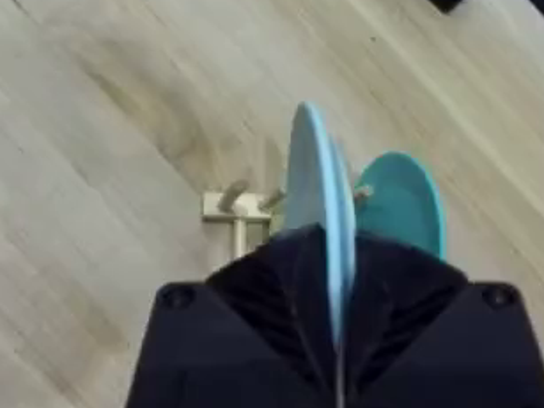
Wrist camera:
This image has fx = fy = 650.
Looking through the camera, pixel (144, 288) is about 0.407 meters away.
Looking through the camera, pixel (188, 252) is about 0.417 meters away.
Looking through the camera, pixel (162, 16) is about 0.447 meters away.
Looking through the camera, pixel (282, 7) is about 0.469 meters away.
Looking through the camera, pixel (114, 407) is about 0.390 meters away.
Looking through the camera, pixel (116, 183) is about 0.417 meters away.
